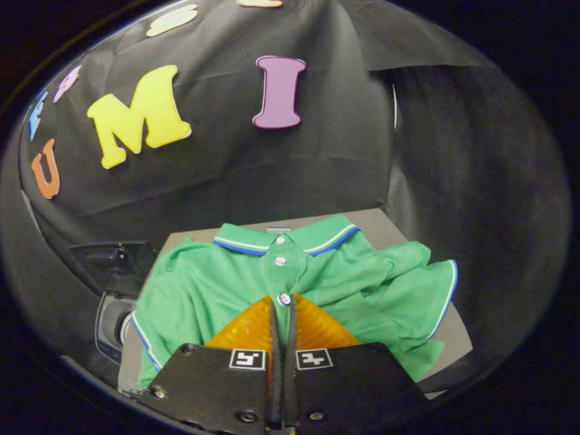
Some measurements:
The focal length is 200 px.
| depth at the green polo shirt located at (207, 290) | 17.1 centimeters |
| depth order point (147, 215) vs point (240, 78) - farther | Point (147, 215) |
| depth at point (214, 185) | 61.4 centimeters |
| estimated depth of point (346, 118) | 48.9 centimeters |
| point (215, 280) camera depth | 18.1 centimeters |
